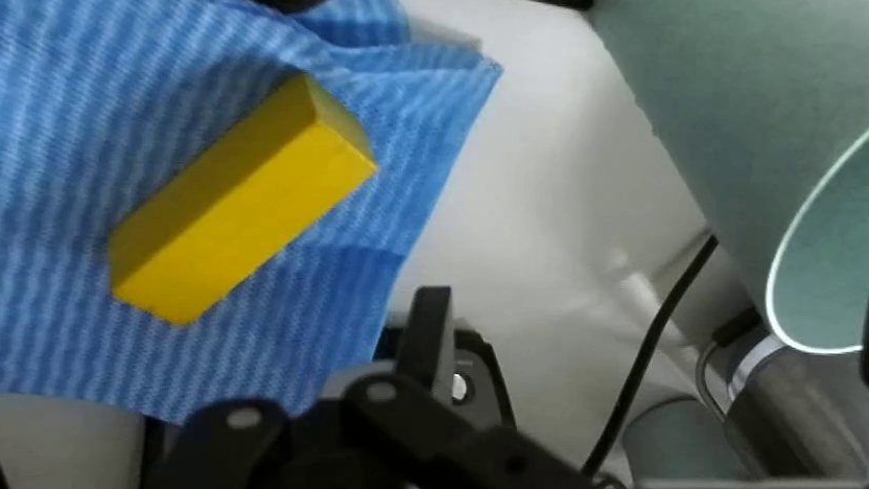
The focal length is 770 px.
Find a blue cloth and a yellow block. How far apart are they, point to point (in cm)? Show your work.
Blue cloth: at (91, 56), depth ≈ 19.8 cm
Yellow block: at (286, 163), depth ≈ 21.6 cm
Difference in the image plane ≈ 5.2 cm
Depth difference = 21.6 − 19.8 = 1.8 cm
Distance = √(difference in the image plane² + depth difference²) = √(5.2² + 1.8²) = 5.5 cm
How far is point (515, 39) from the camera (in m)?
0.26
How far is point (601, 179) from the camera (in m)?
0.31
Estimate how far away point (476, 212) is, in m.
0.30
